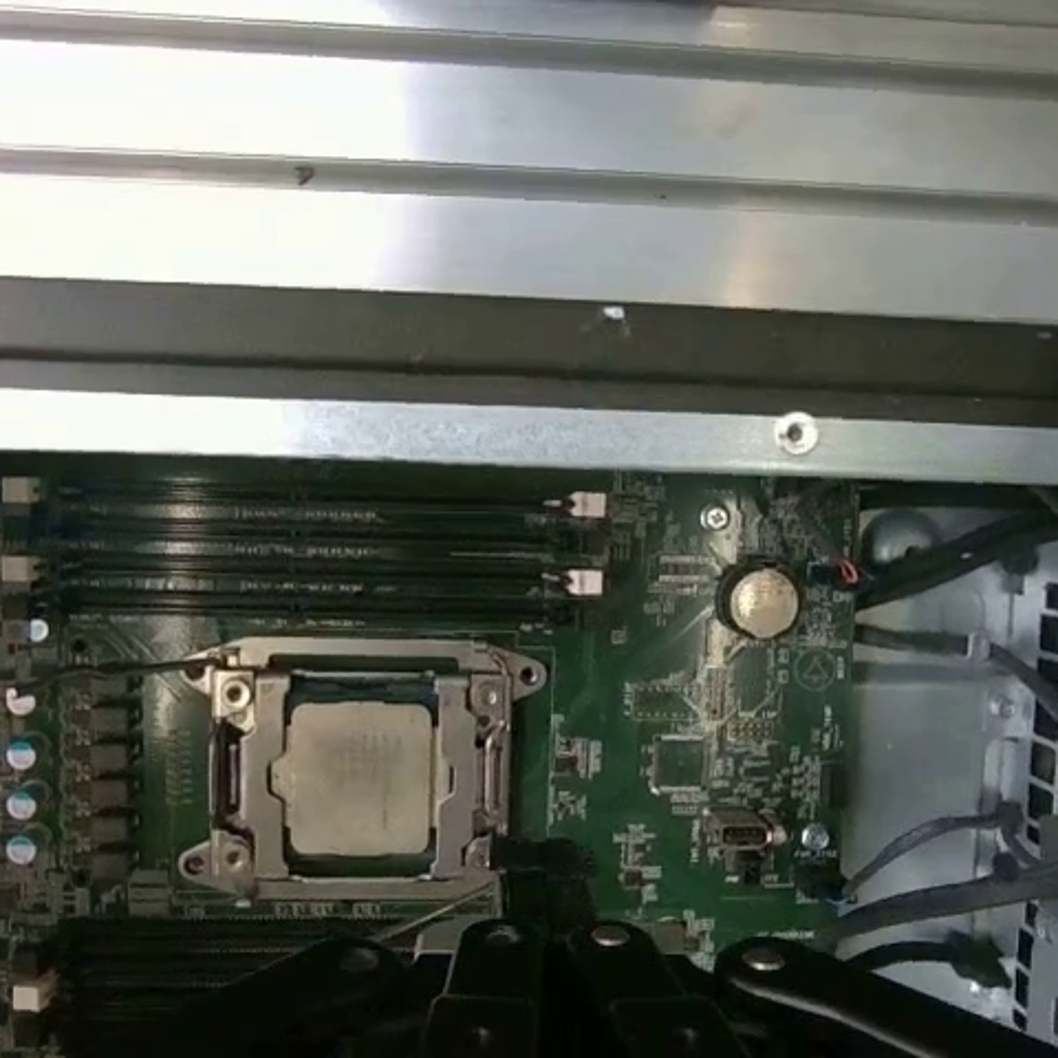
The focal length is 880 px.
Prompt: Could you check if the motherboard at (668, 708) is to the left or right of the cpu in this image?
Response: right

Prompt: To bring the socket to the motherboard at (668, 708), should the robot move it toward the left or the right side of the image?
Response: right

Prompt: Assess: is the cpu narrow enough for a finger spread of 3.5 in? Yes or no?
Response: Yes.

